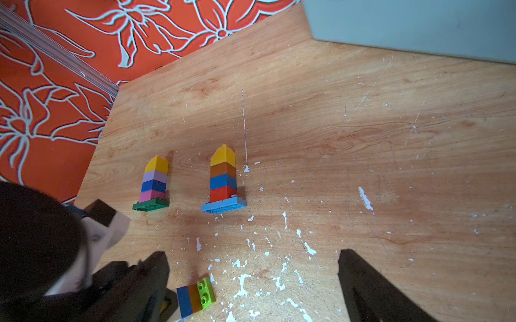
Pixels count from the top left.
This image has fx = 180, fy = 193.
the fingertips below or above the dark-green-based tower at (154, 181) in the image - below
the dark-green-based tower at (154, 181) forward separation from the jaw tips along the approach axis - 24.2 centimeters
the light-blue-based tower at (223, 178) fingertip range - 20.1 centimeters
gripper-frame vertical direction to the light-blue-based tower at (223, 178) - down
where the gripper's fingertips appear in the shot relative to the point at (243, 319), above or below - above
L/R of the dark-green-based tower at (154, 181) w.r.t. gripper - left
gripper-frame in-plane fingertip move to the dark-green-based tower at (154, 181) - 19.9 centimeters left and 11.7 centimeters down
